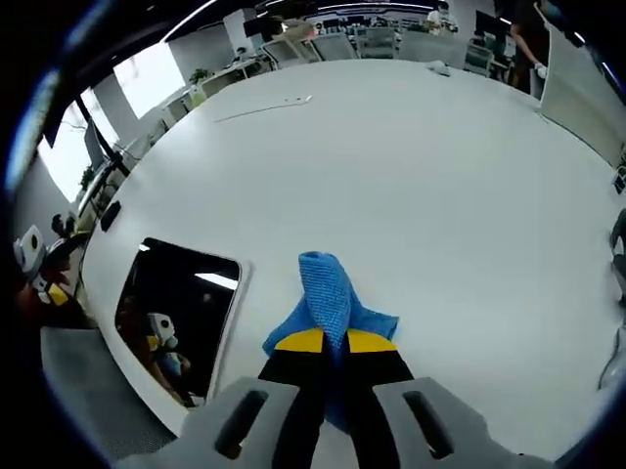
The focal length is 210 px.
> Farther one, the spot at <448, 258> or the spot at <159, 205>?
The spot at <159, 205>
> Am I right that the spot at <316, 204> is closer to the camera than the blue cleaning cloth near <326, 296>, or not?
Nope
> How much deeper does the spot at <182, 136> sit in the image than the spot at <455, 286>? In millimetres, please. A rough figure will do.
347 mm
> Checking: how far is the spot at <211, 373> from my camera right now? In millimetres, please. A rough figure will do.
121 mm
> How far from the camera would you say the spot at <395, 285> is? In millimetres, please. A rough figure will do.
144 mm
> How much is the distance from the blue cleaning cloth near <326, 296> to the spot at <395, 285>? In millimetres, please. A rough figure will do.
68 mm
